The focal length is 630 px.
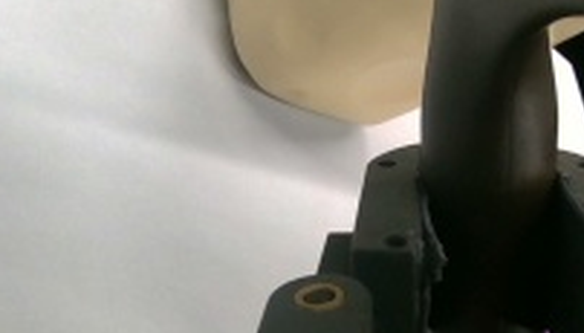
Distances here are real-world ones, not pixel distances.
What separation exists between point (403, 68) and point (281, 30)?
0.041 meters

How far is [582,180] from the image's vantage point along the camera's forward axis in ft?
0.292

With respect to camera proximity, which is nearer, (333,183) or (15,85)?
(15,85)

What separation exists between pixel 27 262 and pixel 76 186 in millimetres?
24

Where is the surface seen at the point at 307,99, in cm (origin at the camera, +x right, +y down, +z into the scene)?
(0.7, -2.4, 23.4)

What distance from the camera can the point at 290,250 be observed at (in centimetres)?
21.8

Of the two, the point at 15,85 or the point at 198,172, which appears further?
the point at 198,172

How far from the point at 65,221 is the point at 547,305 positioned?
0.393 ft

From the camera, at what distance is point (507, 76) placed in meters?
0.084

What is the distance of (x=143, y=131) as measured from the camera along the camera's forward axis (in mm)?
194

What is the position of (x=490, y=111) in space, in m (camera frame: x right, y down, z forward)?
(0.028, -0.008, 0.086)

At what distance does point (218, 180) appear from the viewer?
0.679ft

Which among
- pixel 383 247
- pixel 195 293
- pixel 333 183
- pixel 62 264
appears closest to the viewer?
pixel 383 247

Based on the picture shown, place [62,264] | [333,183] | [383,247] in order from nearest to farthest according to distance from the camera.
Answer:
[383,247], [62,264], [333,183]

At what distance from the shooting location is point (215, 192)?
0.204m

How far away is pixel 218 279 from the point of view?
0.192 meters

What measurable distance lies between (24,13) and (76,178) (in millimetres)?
46

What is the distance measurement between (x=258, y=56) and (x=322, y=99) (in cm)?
3.0

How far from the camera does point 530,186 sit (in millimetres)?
87

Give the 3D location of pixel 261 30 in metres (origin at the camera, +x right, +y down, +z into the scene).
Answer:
(-0.009, -0.044, 0.214)

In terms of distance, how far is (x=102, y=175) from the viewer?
178 mm

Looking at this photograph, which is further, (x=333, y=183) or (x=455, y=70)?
(x=333, y=183)
